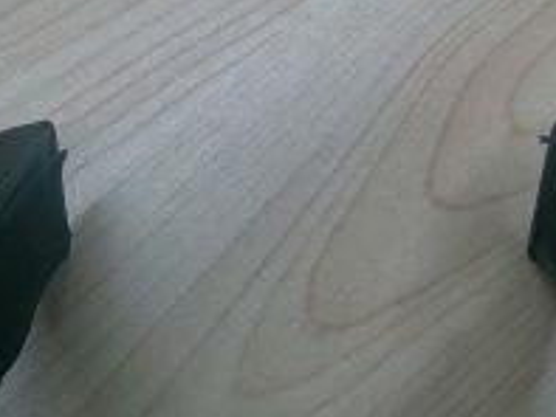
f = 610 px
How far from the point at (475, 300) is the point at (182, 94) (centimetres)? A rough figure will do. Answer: 6 centimetres
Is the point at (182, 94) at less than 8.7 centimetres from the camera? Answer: no
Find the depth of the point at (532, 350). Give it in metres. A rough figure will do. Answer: 0.10 metres
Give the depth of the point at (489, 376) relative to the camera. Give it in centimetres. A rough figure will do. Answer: 10 centimetres
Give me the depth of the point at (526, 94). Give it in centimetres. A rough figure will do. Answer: 12 centimetres
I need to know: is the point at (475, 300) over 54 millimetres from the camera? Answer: yes
